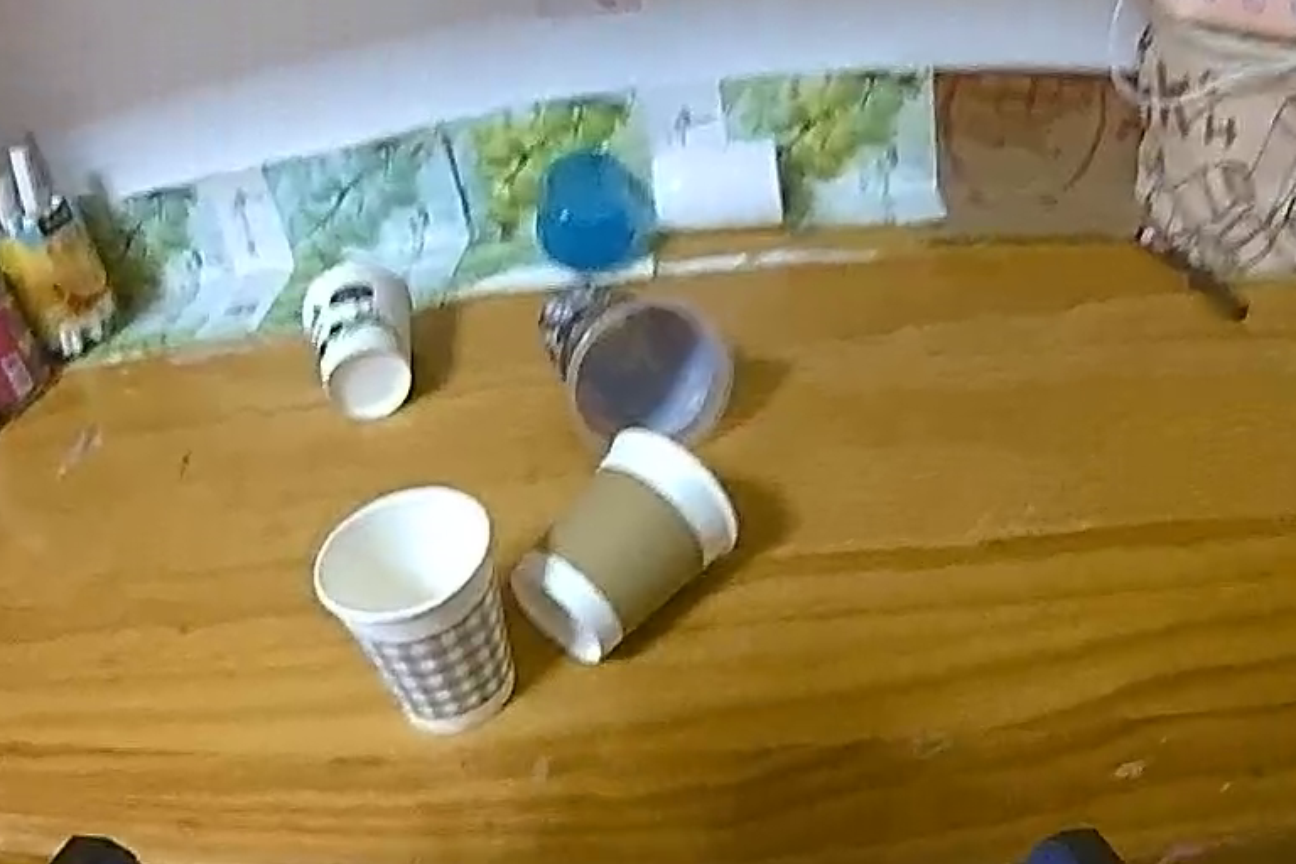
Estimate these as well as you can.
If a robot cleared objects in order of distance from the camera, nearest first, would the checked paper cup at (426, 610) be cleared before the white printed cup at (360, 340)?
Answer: yes
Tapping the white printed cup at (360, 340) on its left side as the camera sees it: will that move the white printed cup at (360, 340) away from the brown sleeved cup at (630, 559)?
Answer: no
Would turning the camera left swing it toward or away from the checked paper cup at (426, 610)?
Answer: toward
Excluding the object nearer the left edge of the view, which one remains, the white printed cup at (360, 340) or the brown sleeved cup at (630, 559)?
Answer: the brown sleeved cup
